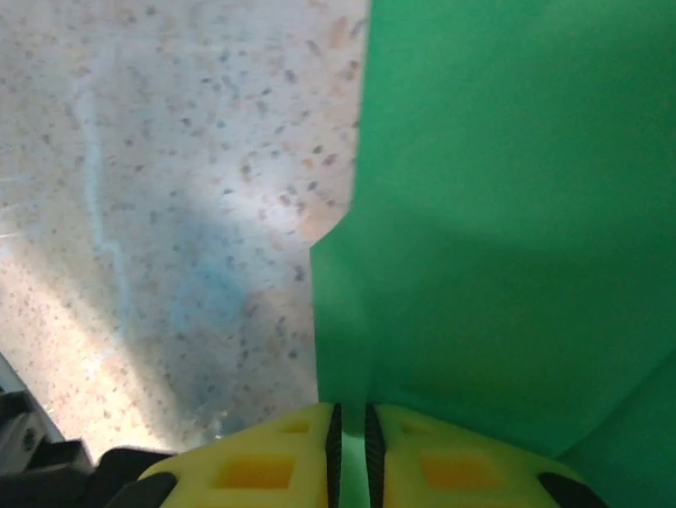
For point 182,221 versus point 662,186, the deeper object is point 182,221.
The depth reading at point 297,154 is 8.9 cm.
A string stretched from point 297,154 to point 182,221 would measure 4.9 cm.
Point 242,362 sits 12.3 cm from the camera.
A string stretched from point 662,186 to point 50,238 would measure 21.8 cm.
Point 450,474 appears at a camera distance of 6.9 cm.
